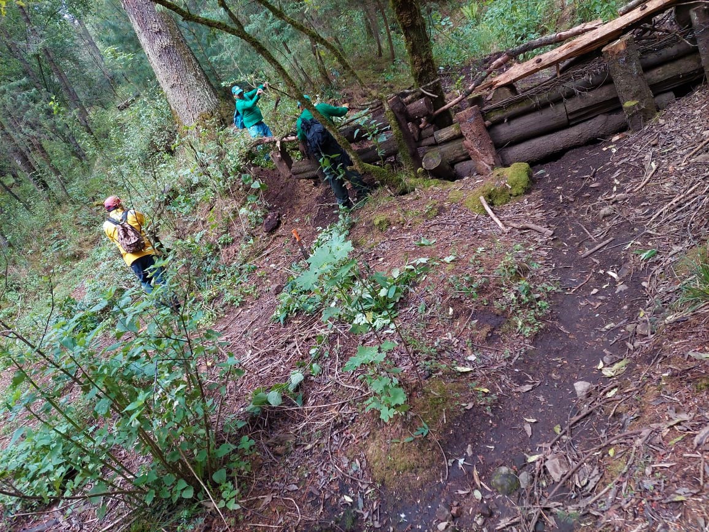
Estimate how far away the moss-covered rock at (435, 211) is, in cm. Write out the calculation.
Endpoints: (425, 217), (441, 204)
Actual size ≈ 28.3 cm
Size in pixels = √((441 − 425)² + (217 − 204)²) = 21 px
Focal length ≈ 390 px
Distance from the camera = focal length × actual size ÷ size in pixels = 390 × 28.3 ÷ 21 = 525.6 cm
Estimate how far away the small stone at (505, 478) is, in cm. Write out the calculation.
Endpoints: (495, 469), (514, 491)
Actual size ≈ 18.2 cm
Size in pixels = √((514 − 495)² + (491 − 469)²) = 29 px
Distance from the camera = focal length × actual size ÷ size in pixels = 390 × 18.2 ÷ 29 = 244.8 cm
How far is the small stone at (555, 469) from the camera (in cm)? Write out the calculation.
Endpoints: (549, 456), (561, 479)
Actual size ≈ 15.7 cm
Size in pixels = √((561 − 549)² + (479 − 456)²) = 26 px
Distance from the camera = focal length × actual size ÷ size in pixels = 390 × 15.7 ÷ 26 = 235.5 cm
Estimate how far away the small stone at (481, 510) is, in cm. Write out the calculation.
Endpoints: (472, 508), (492, 514)
Actual size ≈ 12.4 cm
Size in pixels = √((492 − 472)² + (514 − 508)²) = 21 px
Distance from the camera = focal length × actual size ÷ size in pixels = 390 × 12.4 ÷ 21 = 230.3 cm
